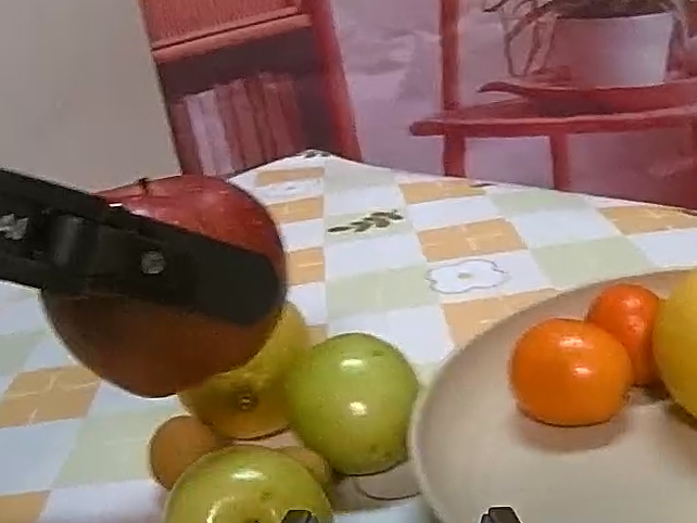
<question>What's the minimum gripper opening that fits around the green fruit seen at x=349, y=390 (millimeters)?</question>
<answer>Maybe 43 millimeters.</answer>
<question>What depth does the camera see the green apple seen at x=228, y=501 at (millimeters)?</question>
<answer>The camera is 208 millimeters from the green apple seen at x=228, y=501.</answer>
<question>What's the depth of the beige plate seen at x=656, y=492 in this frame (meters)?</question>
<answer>Estimated at 0.232 meters.</answer>
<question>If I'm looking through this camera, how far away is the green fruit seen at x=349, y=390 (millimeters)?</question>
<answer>Somewhere near 255 millimeters.</answer>
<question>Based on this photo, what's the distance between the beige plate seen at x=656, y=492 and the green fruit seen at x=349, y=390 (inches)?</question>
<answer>That's roughly 3.9 inches.</answer>
